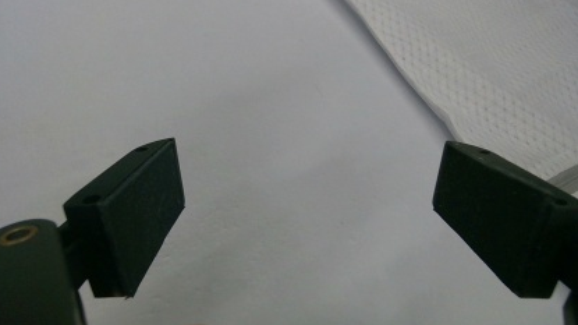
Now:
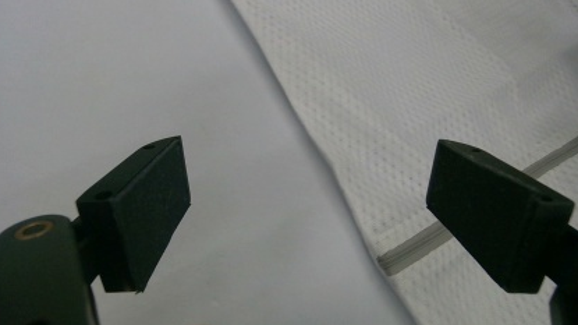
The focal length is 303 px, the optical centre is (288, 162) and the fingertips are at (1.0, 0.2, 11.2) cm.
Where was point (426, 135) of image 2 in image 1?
[534, 94]
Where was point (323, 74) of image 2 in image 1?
[435, 46]
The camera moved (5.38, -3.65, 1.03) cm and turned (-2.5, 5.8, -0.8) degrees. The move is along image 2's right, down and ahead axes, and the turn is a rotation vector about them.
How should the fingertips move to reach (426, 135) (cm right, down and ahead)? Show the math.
Match in image 1: (534, 94)
Lens distortion: small
With the camera's turn undone = (534, 94) rotated by (2.5, -5.8, 0.8) degrees = (490, 88)
Parallax in x = 490 − 426 = 64 px
Pixels from centre = 490 − 288 = 202 px
Depth = (focal length × move right − pixels from centre × move ahead) / parallax = (303 × 5.38 − 202 × 1.03) / 64 = (1630.14 − 208.06) / 64 = 1422.08 / 64 = 22.2 cm
Right of the camera = (x − centre x) × depth / focal length = (426 − 288) × 22.2 / 303 = 10.1 cm
Down from the camera = (y − centre y) × depth / focal length = (135 − 162) × 22.2 / 303 = -2.0 cm
From the fingertips = (right, down, depth) − fingertips = (10.1, -2.0, 22.2) − (1.0, 0.2, 11.2) = (9.1, -2.2, 11.0) cm
Would the fingertips close on that exact spot? no
